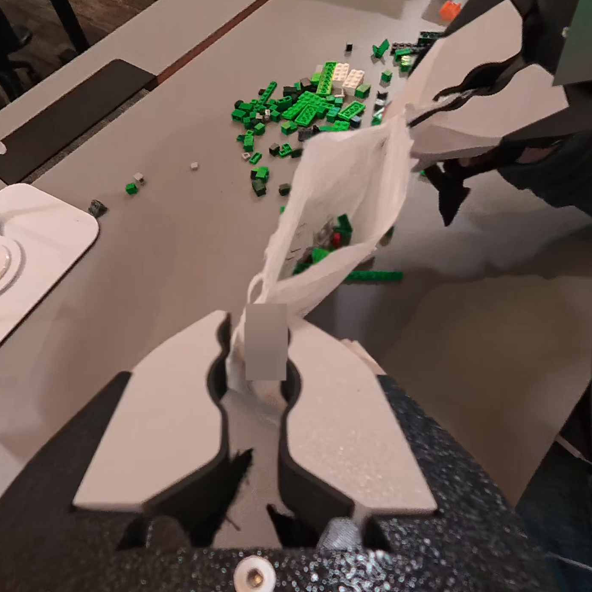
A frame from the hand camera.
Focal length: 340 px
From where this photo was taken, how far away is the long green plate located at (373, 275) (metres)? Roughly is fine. 0.32m.
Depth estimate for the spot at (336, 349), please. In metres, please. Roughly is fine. 0.11m.
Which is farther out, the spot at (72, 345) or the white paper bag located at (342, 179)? The spot at (72, 345).
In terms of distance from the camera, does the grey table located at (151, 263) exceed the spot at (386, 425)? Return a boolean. True
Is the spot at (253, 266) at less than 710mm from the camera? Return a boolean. True
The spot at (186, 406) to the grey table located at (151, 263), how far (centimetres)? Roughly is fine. 30cm.
